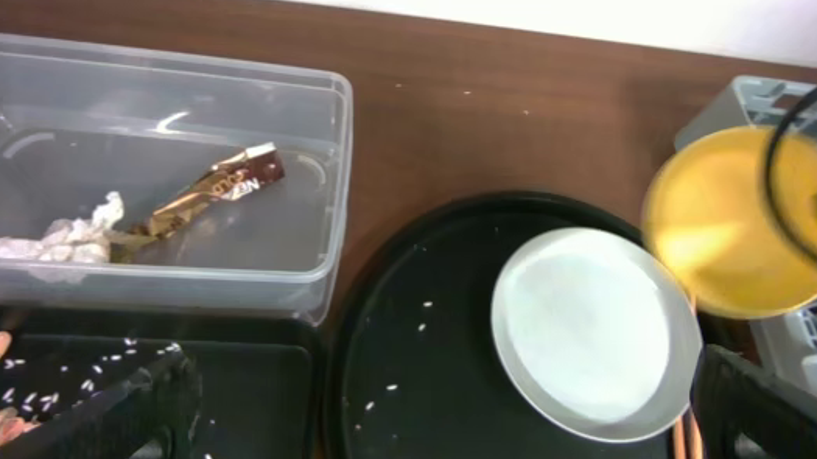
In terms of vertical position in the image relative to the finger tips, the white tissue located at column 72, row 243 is further up.
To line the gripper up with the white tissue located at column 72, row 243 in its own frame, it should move 28 cm left and 12 cm down.
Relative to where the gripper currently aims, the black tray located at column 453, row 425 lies 0 cm right and 26 cm down.
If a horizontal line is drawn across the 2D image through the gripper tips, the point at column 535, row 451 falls below it.
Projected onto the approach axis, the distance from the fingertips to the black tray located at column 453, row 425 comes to 20 cm.
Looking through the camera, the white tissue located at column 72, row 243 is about 37 cm away.
